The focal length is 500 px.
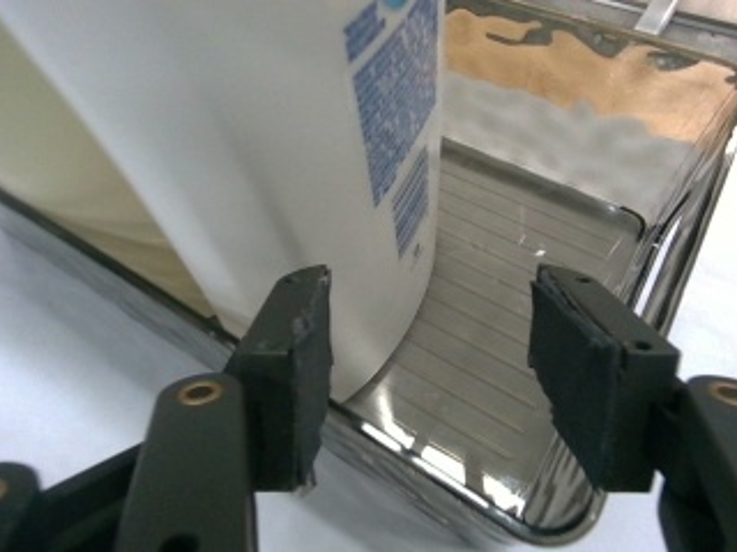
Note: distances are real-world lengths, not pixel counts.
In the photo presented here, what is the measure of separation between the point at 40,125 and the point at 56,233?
0.103ft

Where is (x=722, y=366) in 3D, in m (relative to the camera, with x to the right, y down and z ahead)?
(0.127, 0.033, 0.174)

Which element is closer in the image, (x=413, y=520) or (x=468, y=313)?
(x=413, y=520)

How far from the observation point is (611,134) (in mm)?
191

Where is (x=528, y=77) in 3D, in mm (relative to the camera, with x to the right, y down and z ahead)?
(63, -78, 193)

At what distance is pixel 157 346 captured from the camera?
198 mm

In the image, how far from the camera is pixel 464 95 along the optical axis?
0.714 feet

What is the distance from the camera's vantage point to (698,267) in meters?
0.195

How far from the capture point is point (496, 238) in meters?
0.210

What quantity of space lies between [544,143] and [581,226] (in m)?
0.039

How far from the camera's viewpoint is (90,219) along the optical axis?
5.45 inches

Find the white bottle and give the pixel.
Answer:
(247, 148)

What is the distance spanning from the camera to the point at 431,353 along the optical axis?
18.6 cm

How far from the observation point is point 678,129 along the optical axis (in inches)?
6.82

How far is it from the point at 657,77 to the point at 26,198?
0.198 metres

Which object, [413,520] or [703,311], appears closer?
[413,520]

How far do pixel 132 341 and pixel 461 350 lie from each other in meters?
0.128

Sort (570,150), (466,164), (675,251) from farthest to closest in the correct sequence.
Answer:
(466,164) > (570,150) > (675,251)
